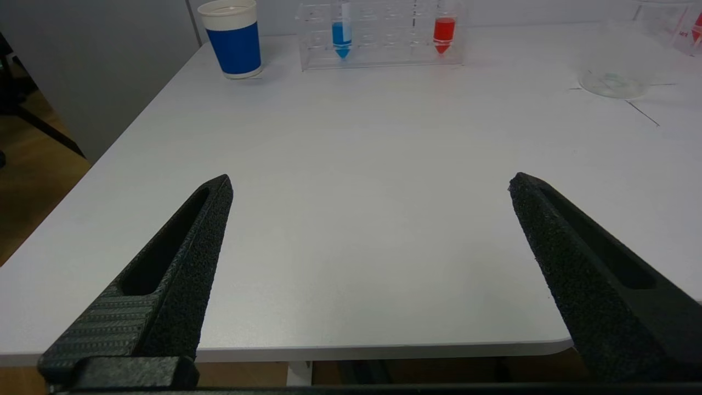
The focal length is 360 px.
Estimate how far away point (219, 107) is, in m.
0.457
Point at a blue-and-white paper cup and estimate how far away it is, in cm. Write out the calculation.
Position in the image: (230, 23)
Opposite edges: (210, 41), (258, 36)
Span in pixels = √((258 - 210)² + (41 - 36)²) = 48 px
True span ≈ 6.6 cm
Distance = focal length · true span / span in pixels = 360 · 6.6 / 48 = 49.5 cm
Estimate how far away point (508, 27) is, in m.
0.648
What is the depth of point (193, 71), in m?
0.559
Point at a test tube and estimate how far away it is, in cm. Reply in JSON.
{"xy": [342, 22], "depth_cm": 53.1}
